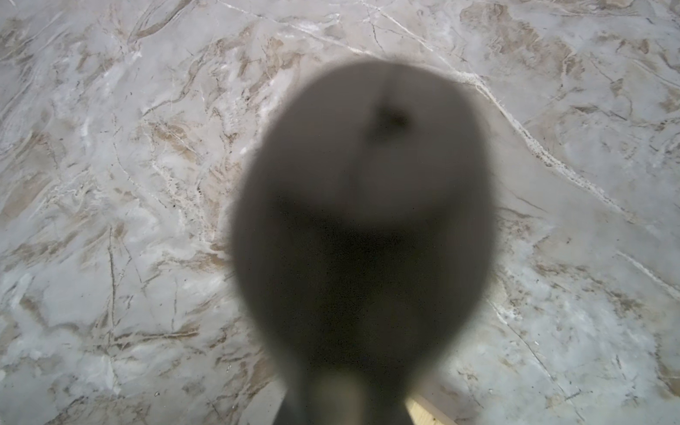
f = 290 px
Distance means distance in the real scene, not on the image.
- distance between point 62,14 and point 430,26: 47.2 cm
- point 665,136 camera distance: 27.8 cm
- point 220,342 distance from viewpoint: 26.6 cm
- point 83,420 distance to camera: 26.0 cm
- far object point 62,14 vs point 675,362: Point 62,14
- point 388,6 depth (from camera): 33.9 cm
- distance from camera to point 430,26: 32.8 cm
